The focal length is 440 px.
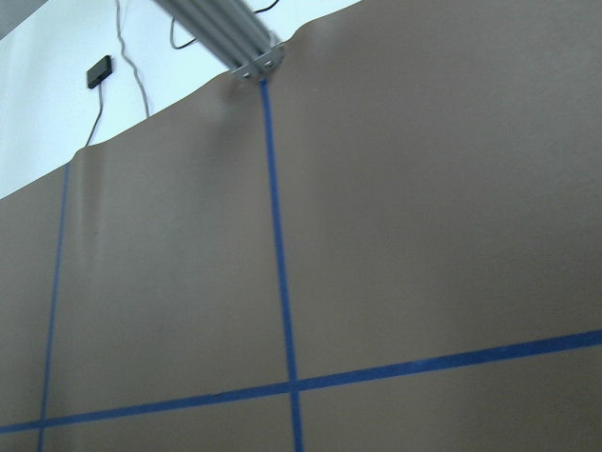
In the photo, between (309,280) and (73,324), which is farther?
(73,324)

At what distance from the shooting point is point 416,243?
15.73 inches

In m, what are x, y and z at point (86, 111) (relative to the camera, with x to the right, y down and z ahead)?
(-0.470, -0.250, 0.957)

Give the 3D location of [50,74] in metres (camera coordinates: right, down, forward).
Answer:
(-0.625, -0.378, 1.090)

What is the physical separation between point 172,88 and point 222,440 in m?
0.627

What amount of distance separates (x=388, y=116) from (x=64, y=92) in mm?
893

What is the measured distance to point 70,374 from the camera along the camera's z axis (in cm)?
59.3

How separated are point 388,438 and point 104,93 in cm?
88.5

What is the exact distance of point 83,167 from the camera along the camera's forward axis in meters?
0.708

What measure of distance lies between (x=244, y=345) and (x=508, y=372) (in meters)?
0.253

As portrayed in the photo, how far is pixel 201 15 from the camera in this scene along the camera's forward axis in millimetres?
463

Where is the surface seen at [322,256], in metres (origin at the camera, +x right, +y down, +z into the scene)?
(0.022, 0.031, 0.444)

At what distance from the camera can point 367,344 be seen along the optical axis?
1.305ft

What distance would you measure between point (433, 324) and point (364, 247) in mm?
95

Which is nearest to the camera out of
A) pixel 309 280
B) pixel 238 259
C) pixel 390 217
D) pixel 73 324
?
pixel 390 217

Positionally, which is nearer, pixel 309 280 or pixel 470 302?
pixel 470 302

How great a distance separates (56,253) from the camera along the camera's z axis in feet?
2.246

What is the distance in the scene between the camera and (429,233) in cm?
39.6

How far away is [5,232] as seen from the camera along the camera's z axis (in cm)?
78.5

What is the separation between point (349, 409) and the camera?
0.391 meters

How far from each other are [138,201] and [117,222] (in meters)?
0.047

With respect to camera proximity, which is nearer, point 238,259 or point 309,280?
point 309,280

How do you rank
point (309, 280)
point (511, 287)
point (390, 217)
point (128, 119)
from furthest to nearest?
point (128, 119), point (309, 280), point (390, 217), point (511, 287)
